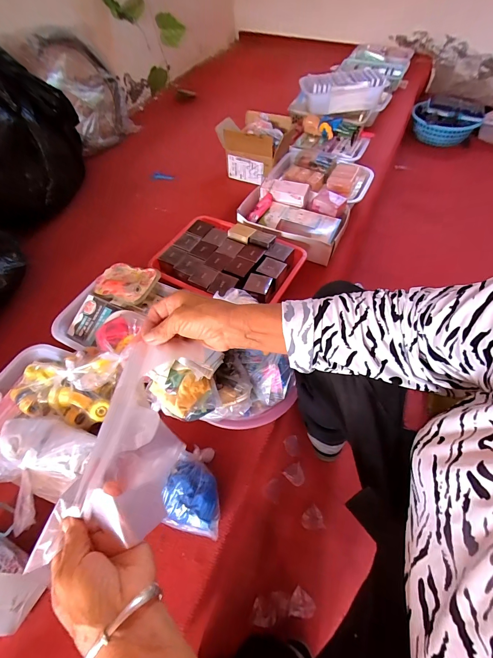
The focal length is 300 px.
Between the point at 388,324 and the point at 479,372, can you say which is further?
the point at 388,324

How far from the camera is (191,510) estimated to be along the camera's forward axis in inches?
17.98

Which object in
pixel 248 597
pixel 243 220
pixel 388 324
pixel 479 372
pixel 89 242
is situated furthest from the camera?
pixel 89 242

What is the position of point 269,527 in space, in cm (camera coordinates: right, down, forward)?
(4.8, 41.5, 63.8)

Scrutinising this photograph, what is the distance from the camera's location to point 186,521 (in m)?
0.46

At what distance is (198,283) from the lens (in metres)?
0.68

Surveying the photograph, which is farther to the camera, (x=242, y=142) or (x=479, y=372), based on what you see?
(x=242, y=142)

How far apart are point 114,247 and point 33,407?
2.376 feet

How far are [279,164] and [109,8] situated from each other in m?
0.95

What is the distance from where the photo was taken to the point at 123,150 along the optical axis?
1296 mm

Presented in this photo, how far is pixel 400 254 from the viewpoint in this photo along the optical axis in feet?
4.19

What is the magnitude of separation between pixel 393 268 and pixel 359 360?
45.08 inches

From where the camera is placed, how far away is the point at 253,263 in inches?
27.56

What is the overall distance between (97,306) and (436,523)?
26.06 inches

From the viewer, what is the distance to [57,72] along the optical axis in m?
1.16

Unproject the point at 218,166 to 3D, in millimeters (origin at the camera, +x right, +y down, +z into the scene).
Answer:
(-94, -552, 1035)

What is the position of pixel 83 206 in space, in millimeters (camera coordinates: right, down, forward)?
(-553, -414, 1031)

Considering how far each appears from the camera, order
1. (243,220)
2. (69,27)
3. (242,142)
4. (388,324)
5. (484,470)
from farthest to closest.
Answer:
(69,27) → (242,142) → (243,220) → (388,324) → (484,470)

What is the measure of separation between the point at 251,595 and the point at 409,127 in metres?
2.15

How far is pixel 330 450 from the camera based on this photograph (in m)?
0.66

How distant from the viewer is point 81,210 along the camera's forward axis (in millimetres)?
1025

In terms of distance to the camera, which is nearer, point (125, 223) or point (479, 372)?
point (479, 372)

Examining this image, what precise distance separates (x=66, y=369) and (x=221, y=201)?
840 mm
